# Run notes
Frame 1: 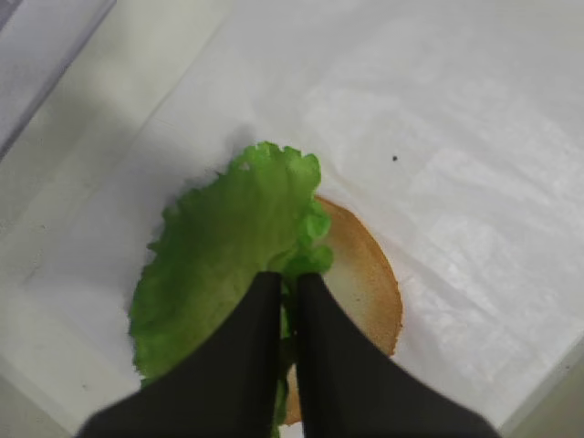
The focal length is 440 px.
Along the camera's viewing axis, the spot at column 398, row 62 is 18.8 centimeters out.
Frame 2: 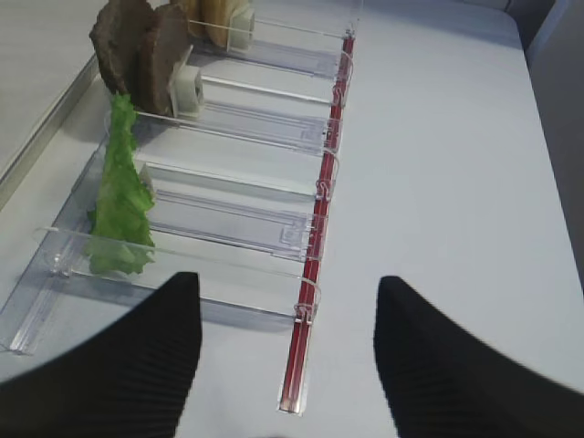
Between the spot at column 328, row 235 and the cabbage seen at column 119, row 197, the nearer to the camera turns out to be the cabbage seen at column 119, row 197.
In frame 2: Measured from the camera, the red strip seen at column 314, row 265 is 32.5 centimeters away.
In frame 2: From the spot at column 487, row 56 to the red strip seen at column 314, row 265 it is 34.2 centimeters.
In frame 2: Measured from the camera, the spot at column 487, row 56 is 50.5 centimeters away.
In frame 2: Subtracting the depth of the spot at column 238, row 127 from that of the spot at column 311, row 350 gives -11.2 centimeters.
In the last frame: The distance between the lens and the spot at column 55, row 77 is 40.8 centimeters.
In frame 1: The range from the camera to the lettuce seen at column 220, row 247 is 16.8 centimeters.
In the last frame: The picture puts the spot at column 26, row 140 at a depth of 36.1 centimeters.
